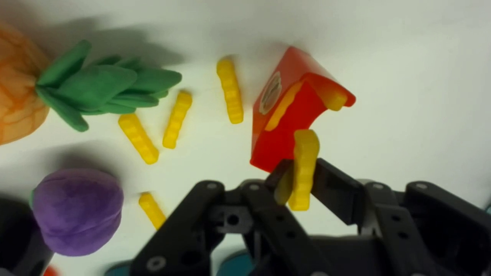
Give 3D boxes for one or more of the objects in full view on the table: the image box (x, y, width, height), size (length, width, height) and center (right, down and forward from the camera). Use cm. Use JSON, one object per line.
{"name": "teal object", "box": [35, 40, 147, 92], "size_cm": [7.6, 3.9, 5.5], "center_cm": [-8.5, -3.7, 18.7]}

